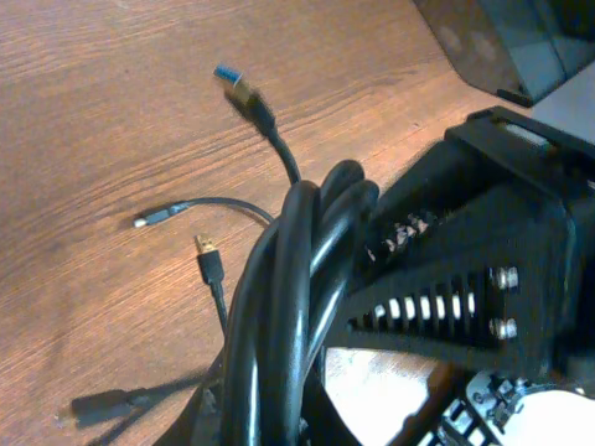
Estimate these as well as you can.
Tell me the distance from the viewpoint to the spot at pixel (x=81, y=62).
0.395 m
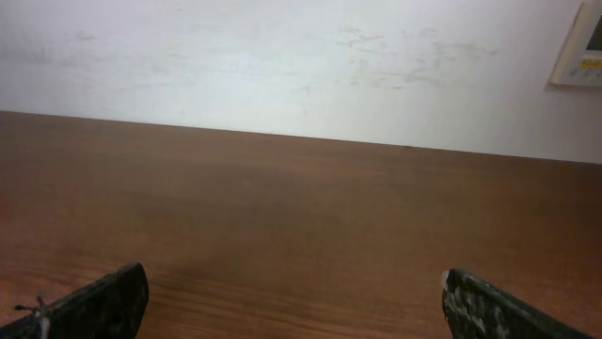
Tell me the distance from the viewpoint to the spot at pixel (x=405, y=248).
0.353 m
